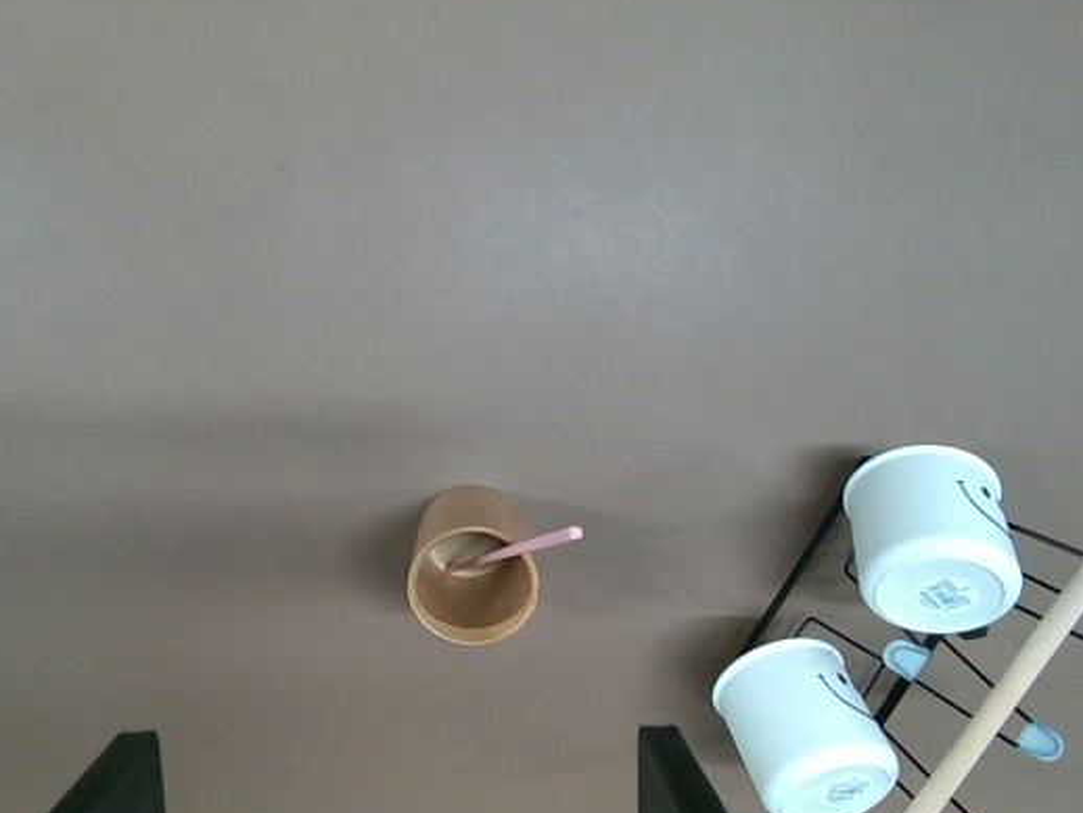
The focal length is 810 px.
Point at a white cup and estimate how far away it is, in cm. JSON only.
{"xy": [820, 761], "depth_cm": 48.4}
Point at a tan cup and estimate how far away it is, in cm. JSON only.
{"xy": [477, 605], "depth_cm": 56.4}
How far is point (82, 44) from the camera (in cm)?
57.5
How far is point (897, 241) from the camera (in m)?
0.591
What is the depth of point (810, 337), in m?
0.603
